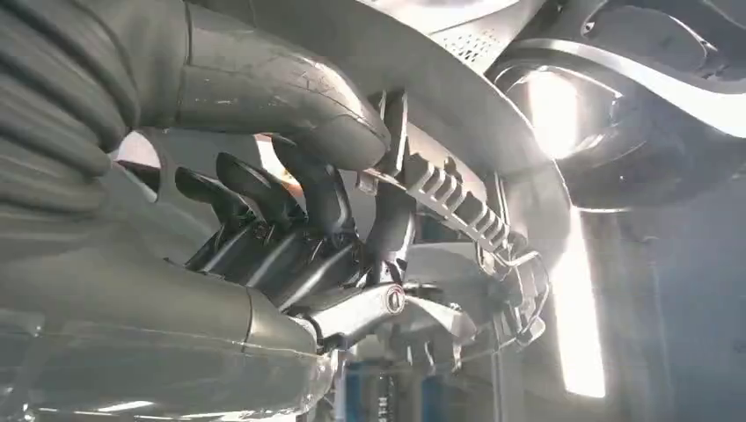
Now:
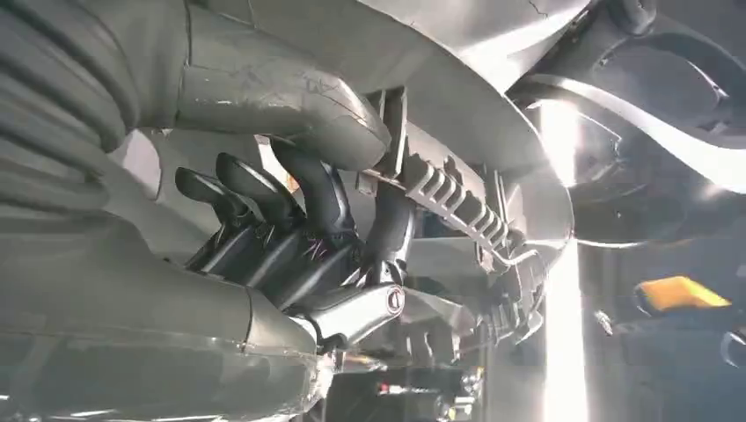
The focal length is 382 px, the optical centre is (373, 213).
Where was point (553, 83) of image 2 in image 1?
[545, 46]
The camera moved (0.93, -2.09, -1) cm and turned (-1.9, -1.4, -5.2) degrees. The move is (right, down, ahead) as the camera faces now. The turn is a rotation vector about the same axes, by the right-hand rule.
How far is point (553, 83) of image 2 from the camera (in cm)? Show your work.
Same point in image 1: (545, 46)
Lens distortion: small
Corrected for the turn = (545, 46) rotated by (1.9, 1.4, 5.2) degrees = (574, 46)
Disparity in y = 46 - 83 = -37 px
Pixels from centre = 46 - 213 = -167 px
Depth = (focal length * move down - pixels from centre * move ahead) / disparity = (382 * (-2.09) - (-167) * (-1)) / (-37) = (-798.38 - 167) / (-37) = -965.38 / (-37) = 26.1 cm
